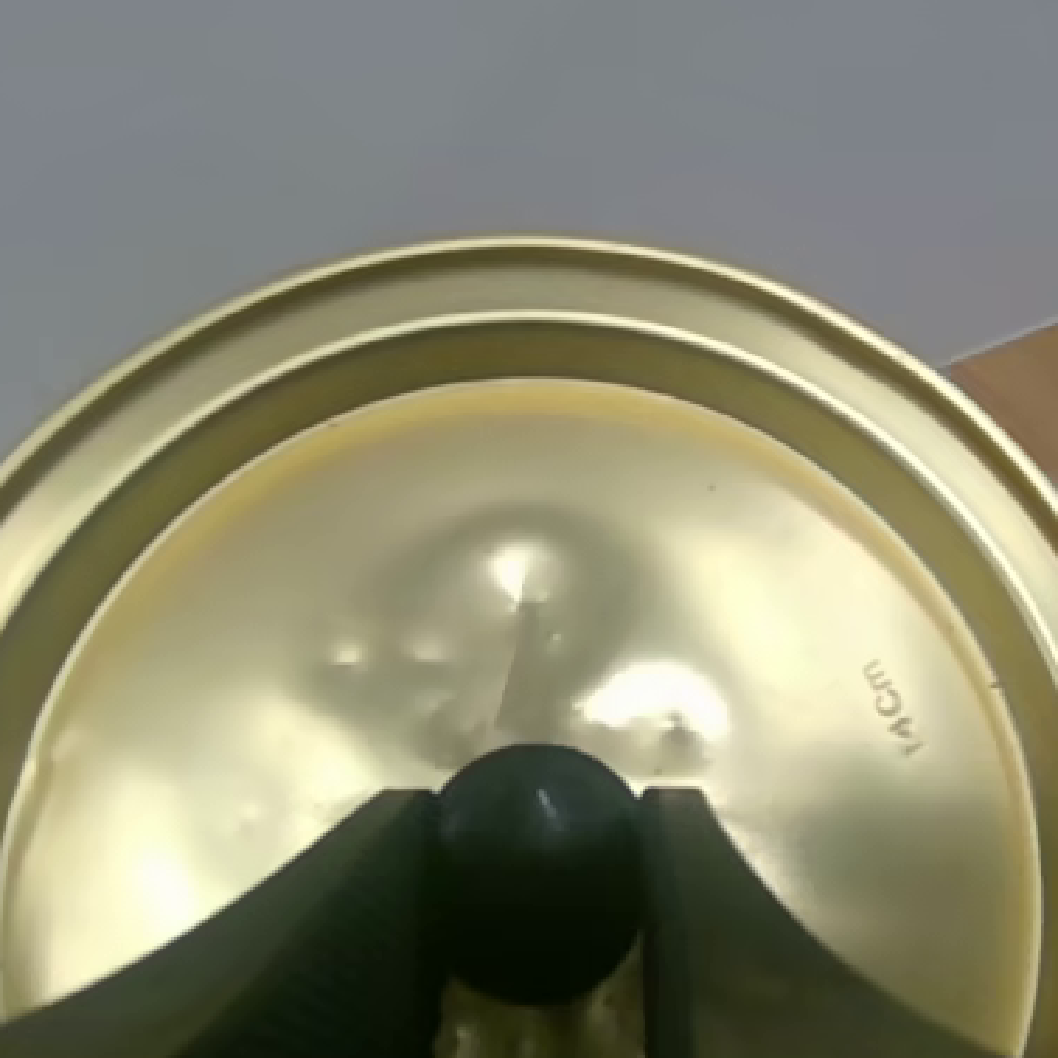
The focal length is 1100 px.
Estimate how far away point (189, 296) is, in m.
0.29
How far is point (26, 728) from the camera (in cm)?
14.0
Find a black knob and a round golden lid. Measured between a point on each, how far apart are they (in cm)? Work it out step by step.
Black knob: pixel (540, 882), depth ≈ 11.2 cm
Round golden lid: pixel (447, 503), depth ≈ 14.7 cm
Gap across the image ≈ 4.4 cm
Depth gap = 14.7 - 11.2 = 3.5 cm
Straight-line distance = √(gap across the image² + depth gap²) = √(4.4² + 3.5²) = 5.6 cm
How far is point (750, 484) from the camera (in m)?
0.15
